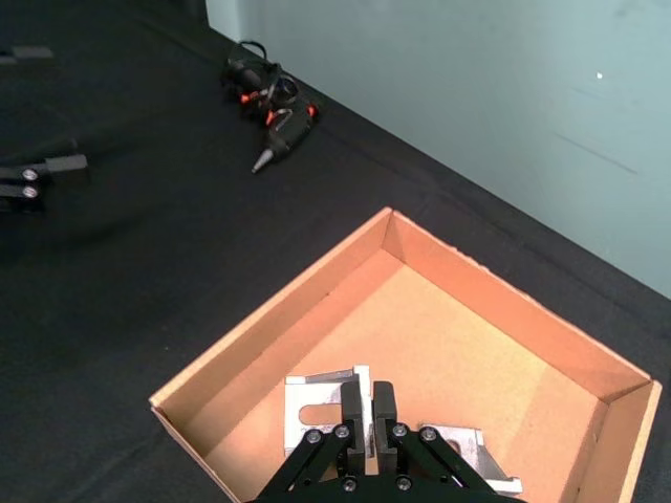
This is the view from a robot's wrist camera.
(1) Calculate the distance from the box floor at pixel (440, 335) to the spot at (225, 92).
Solution: approximately 0.345 m
(2) Of the two, the spot at (565, 134) and the box floor at pixel (440, 335), which one is farther back?
Solution: the spot at (565, 134)
(3) Report the point-to-point distance between the spot at (565, 134) and the spot at (157, 337).
Solution: approximately 0.582 m
(4) please estimate depth for the spot at (525, 40)
Solution: approximately 0.550 m
(5) the spot at (225, 92) further than 0.2 m from cam
Return a boolean.
Solution: true
(6) Going by depth from the camera, is the spot at (109, 151) the nearer one relative to the spot at (519, 22)? Return a boolean.
Solution: true
(7) Find the real distance, not the image one, between the spot at (525, 40) and the spot at (519, 22).
Solution: approximately 0.024 m
(8) The spot at (124, 81) or the spot at (157, 337): which one is farther away from the camera?
Solution: the spot at (124, 81)
